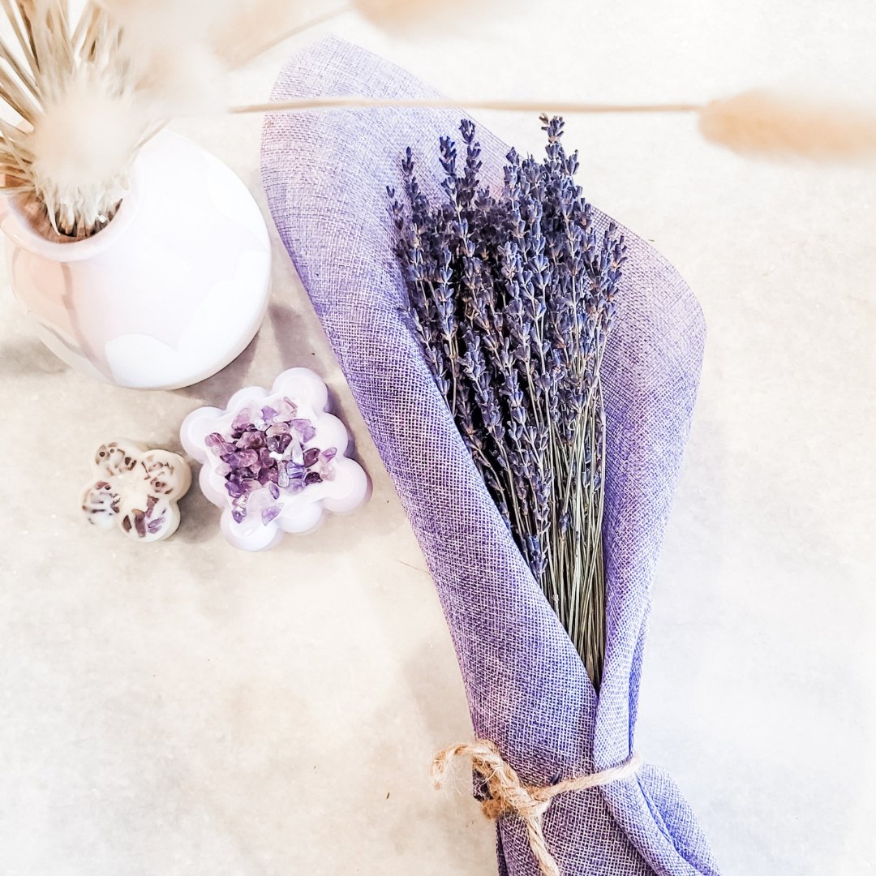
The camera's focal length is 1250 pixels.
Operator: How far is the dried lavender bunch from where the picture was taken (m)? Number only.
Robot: 0.584
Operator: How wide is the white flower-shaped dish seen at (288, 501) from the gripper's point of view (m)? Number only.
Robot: 0.083
